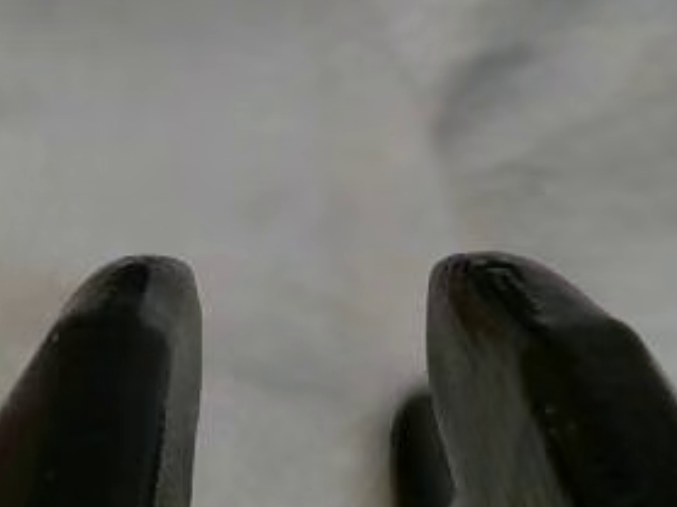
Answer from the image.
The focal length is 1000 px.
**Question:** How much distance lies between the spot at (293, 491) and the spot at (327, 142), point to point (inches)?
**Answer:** They're about 9.3 in apart.

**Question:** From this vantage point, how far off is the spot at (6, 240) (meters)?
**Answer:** Around 0.703 m.

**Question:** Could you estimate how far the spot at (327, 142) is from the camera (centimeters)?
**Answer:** Approximately 68.1 cm.

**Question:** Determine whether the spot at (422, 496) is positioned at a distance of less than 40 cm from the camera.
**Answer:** no

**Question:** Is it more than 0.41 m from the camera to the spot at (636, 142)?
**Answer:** yes

